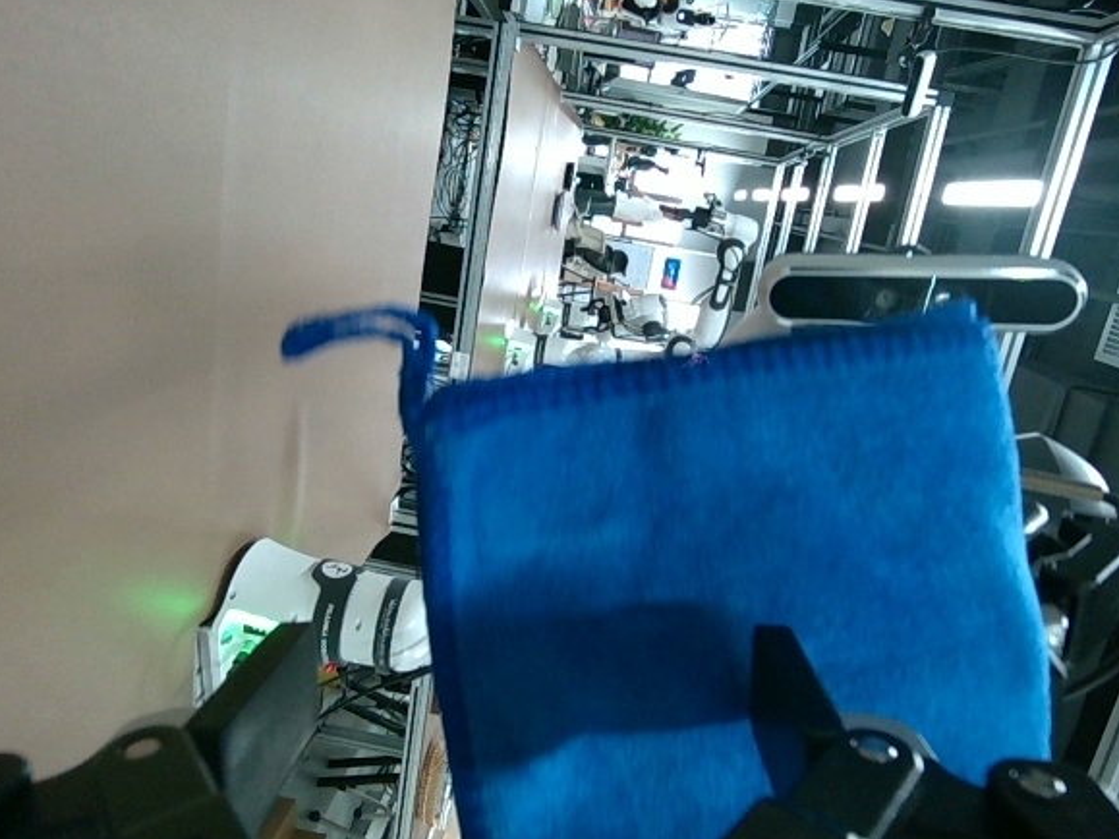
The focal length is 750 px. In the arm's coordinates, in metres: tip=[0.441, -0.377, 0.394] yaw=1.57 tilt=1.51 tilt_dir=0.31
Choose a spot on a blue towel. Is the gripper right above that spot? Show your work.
Blue towel: at (814, 484)
Going straight down, the gripper lands at: (534, 670)
Gap right in the picture ≈ 0.048 m
Gap up in the picture ≈ 0.018 m
Picture right, in the arm's axes = (cos(yaw), sin(yaw)) = (cos(1.57), sin(1.57)) = (0.001, 1.000)
Picture up, in the arm's axes = (-sin(yaw), cos(yaw)) = (-1.000, 0.001)
Move = gap right × picture right + gap up × picture up = 0.048 × (0.001, 1.000) + 0.018 × (-1.000, 0.001) = (-0.018, 0.048) m
Target = tip + move = (0.441, -0.377) + (-0.018, 0.048) = (0.423, -0.329) m
Distance to move = √((-0.018)² + 0.048²) = 0.051 m
Lined up (within 0.02 m)? 0.051 ≥ 0.02, so no
